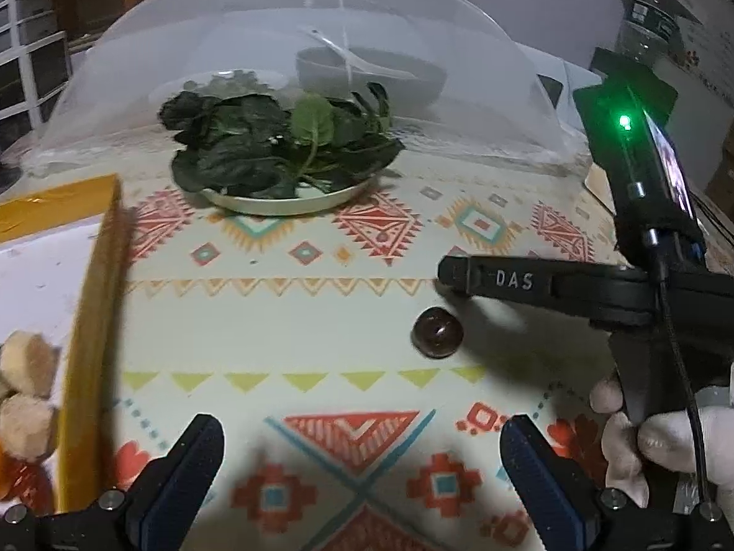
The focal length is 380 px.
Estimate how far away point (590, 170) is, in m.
0.391
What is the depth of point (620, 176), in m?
0.111
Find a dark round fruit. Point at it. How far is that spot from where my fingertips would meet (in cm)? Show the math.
Where the fingertips would meet: at (362, 412), depth ≈ 13.1 cm
Dark round fruit: at (436, 333), depth ≈ 20.1 cm
Ahead = object depth - fingertip depth = 20.1 - 13.1 = 7.0 cm
Right of the fingertips ≈ 4.0 cm
Down from the fingertips ≈ -2.4 cm
Total distance = √(ahead² + right² + down²) = √(7.0² + 4.0² + (-2.4)²) = 8.4 cm
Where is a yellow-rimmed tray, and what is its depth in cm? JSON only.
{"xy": [85, 210], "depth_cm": 23.9}
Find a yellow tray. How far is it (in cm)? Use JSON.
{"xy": [47, 210], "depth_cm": 22.4}
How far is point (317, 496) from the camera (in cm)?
15.4
